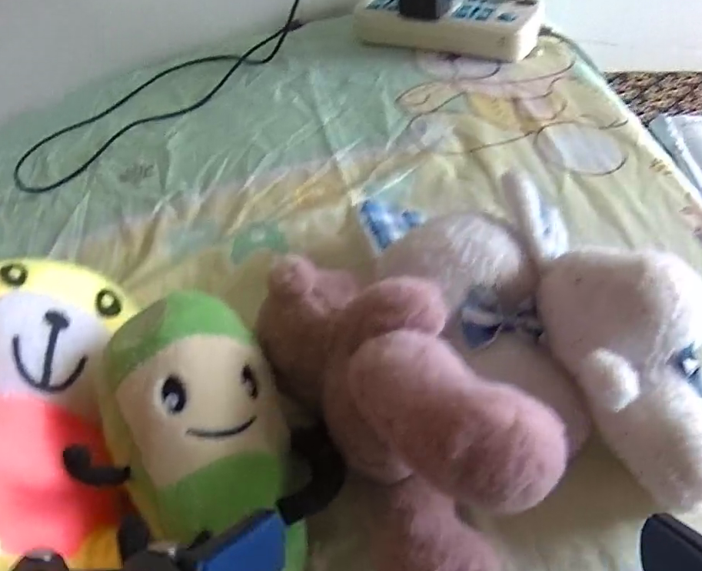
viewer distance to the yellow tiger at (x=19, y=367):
21.7 cm
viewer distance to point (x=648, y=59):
66.9 cm
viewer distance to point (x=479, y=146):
39.1 cm
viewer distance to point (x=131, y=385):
20.4 cm
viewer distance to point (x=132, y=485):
19.8 cm
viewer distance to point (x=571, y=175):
36.3 cm
